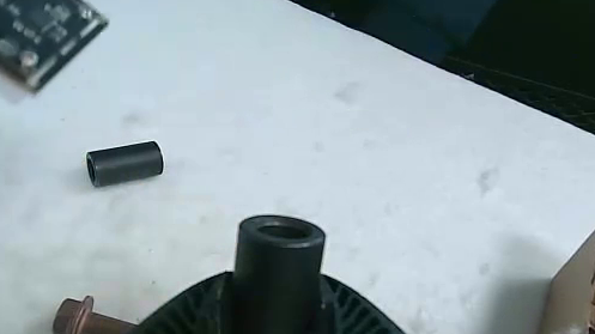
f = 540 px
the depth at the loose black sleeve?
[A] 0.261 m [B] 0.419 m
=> A
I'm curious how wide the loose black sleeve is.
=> 0.017 m.
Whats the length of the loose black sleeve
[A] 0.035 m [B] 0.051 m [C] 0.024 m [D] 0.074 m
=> A
